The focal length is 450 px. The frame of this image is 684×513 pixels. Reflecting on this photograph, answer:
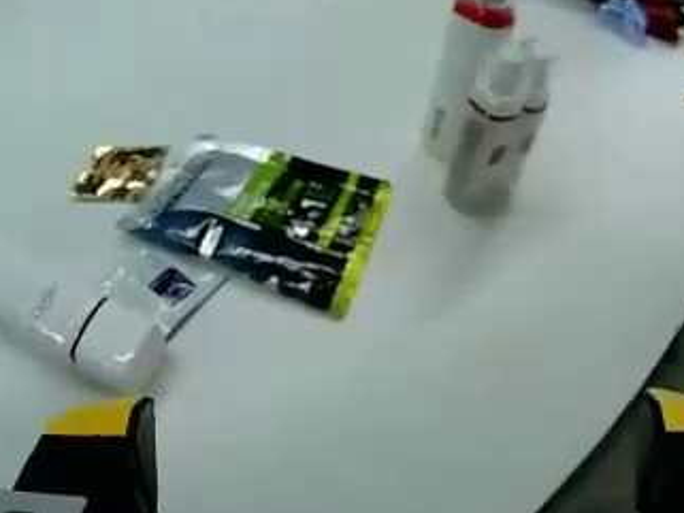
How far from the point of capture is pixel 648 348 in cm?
24.7

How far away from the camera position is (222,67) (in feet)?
1.377

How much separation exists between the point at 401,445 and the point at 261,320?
10.0 centimetres

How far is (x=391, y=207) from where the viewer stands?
12.28 inches

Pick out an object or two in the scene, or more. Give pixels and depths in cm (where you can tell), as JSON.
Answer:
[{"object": "white tube", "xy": [54, 320], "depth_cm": 20.0}, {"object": "white table", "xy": [295, 26], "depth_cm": 50.0}, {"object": "gold packet", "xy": [118, 173], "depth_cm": 30.7}, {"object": "tall red-collared pump bottle", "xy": [463, 79]}]

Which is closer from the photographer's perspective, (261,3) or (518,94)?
(518,94)

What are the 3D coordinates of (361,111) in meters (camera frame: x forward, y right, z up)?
(0.385, 0.016, 0.128)

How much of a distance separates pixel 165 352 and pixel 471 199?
22.1cm

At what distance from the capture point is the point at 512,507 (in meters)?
0.186

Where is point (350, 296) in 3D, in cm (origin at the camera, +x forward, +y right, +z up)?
(26.0, 0.5, -2.3)

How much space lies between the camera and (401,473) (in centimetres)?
19.8

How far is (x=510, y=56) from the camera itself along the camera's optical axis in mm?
232

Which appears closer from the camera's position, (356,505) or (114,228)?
(356,505)

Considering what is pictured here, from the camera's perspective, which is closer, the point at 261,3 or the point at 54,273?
the point at 54,273

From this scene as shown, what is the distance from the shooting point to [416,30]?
52.8cm

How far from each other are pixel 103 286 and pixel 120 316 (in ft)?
0.171

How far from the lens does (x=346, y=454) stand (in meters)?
0.202

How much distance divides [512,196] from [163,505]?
314mm
